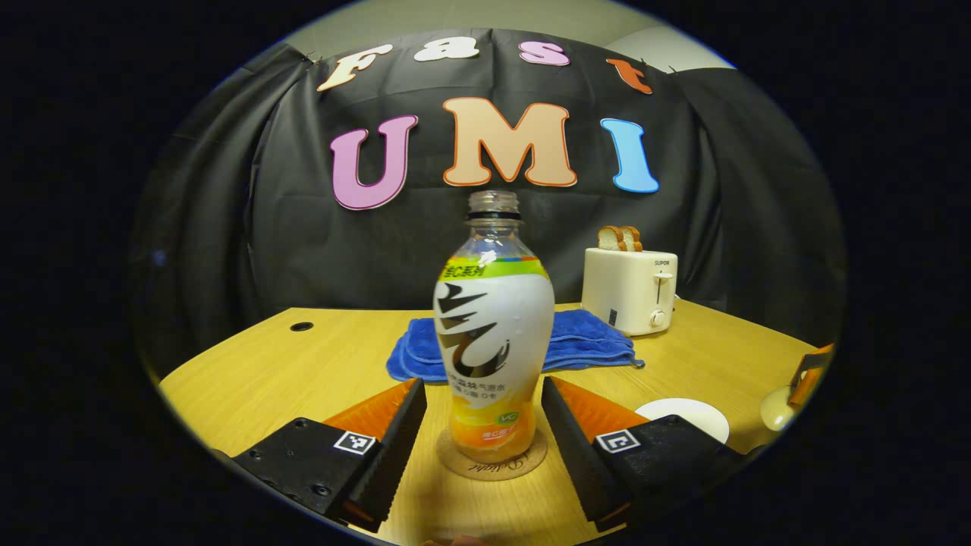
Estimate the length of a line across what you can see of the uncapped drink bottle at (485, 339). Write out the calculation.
True size ≈ 5.3 cm
Edges: (438, 342), (550, 336)
Apparent size = sqrt((550 - 438)^2 + (342 - 336)^2) = 112 px
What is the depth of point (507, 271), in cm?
10.1
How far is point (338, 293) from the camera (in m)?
0.572
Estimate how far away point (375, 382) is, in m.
0.244
